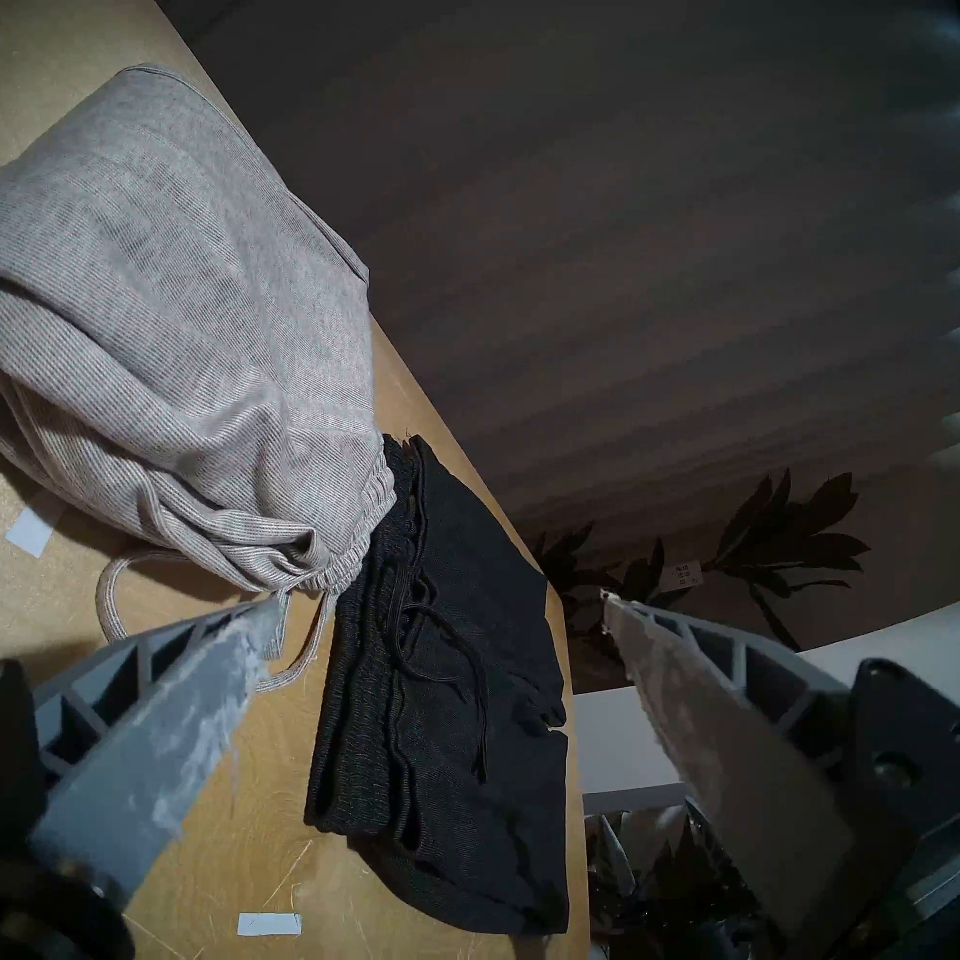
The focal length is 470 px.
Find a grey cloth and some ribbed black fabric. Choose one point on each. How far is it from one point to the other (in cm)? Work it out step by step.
Grey cloth: pixel (132, 308), depth: about 13.7 cm
Ribbed black fabric: pixel (437, 765), depth: about 31.8 cm
Offset in the image plane: about 27.2 cm
Depth offset = 31.8 - 13.7 = 18.1 cm
Total distance = sqrt(offset in the image plane^2 + depth offset^2) = sqrt(27.2^2 + 18.1^2) = 32.7 cm
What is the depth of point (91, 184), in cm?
12.8
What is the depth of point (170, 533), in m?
0.16
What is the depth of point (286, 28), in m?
0.63
